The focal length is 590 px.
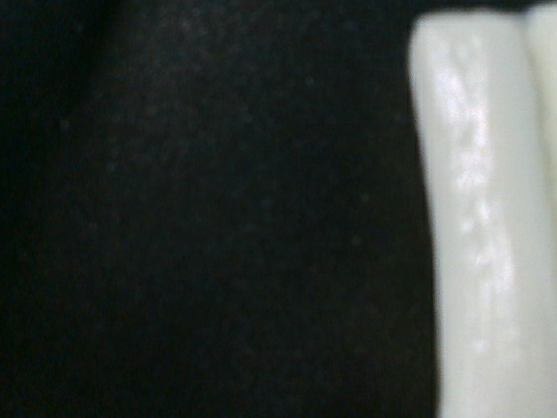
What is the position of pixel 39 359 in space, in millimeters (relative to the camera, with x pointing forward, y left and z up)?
(54, 22, -14)

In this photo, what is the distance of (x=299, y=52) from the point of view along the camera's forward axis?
54 mm

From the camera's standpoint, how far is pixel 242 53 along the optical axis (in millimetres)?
54

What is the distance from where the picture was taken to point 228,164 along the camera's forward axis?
0.054 metres

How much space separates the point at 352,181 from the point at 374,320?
0.042ft

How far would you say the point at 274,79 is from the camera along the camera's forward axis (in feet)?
0.177

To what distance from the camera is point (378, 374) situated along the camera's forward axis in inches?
2.14

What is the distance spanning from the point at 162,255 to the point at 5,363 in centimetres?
1.7

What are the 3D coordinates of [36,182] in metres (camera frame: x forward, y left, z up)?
(0.054, 0.022, 0.002)

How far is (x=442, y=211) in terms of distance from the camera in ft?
0.181

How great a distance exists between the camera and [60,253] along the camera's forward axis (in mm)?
54

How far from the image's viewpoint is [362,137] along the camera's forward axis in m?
0.054

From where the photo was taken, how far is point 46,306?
2.13 inches

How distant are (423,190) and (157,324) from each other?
0.090 feet

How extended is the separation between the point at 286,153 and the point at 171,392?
0.024 metres

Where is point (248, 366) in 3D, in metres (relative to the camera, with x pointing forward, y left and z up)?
(0.054, 0.003, -0.014)
